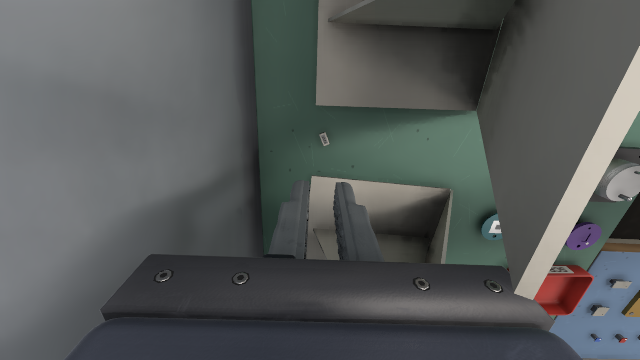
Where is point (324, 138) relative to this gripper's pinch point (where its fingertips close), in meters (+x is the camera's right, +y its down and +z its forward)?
(0.004, -0.060, 0.136)

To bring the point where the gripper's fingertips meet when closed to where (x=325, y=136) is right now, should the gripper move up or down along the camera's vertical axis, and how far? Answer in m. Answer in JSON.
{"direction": "up", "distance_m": 0.063}

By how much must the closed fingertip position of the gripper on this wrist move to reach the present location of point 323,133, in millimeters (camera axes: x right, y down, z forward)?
(3, -66, 133)

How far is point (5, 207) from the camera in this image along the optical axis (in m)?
0.072

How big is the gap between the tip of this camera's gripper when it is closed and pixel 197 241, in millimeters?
112

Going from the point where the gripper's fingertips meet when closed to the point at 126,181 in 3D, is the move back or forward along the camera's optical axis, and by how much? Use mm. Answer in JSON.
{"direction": "back", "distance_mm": 45}

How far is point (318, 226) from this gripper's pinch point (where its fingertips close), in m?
0.201

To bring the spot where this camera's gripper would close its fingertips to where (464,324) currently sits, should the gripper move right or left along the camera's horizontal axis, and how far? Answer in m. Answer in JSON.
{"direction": "right", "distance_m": 0.035}

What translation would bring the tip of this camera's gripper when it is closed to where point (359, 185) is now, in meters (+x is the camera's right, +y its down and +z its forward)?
(0.052, -0.002, 0.165)

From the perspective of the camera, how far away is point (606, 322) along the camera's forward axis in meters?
0.458

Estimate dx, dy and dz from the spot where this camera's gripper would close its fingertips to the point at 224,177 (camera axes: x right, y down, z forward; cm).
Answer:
(-9.9, -1.2, 8.8)

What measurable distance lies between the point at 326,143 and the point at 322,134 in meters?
0.012

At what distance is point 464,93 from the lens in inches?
11.09

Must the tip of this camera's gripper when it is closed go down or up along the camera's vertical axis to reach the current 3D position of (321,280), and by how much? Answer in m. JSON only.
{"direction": "down", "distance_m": 0.018}

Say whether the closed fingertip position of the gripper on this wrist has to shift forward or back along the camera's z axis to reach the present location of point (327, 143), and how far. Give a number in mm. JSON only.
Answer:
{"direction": "forward", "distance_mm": 138}

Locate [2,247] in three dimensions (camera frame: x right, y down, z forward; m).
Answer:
(-0.093, 0.020, 0.071)

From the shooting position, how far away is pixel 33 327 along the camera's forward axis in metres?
0.081

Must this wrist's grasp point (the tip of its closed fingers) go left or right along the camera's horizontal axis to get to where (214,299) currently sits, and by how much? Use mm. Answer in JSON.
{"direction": "left", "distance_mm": 27}
